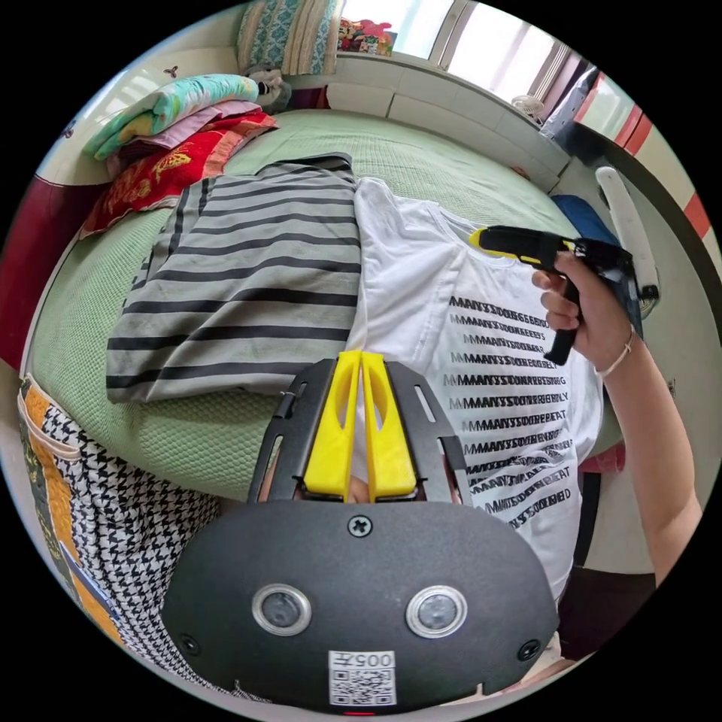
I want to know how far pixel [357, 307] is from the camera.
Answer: Roughly 0.195 m from the viewpoint.
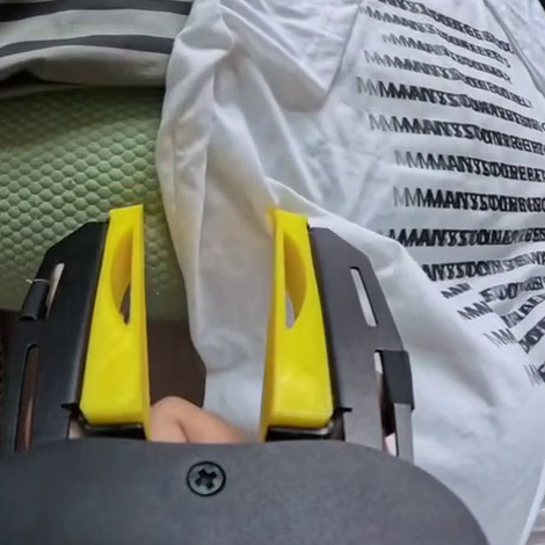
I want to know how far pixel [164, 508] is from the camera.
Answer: Roughly 0.046 m from the viewpoint.
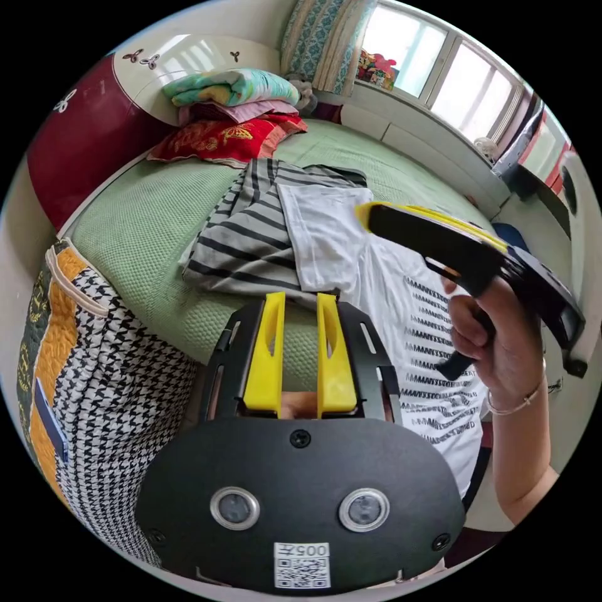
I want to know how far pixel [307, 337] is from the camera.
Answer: Roughly 0.243 m from the viewpoint.
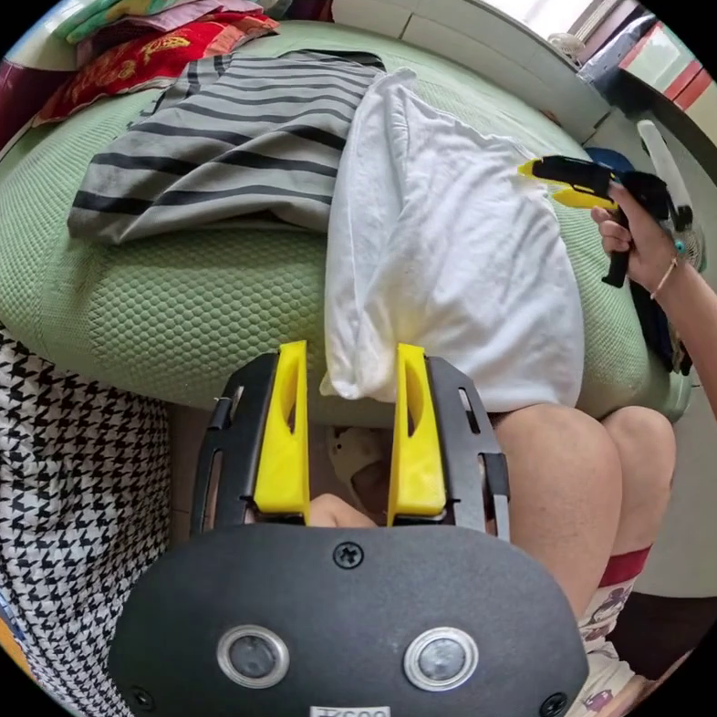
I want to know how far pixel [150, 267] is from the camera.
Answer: Roughly 0.140 m from the viewpoint.
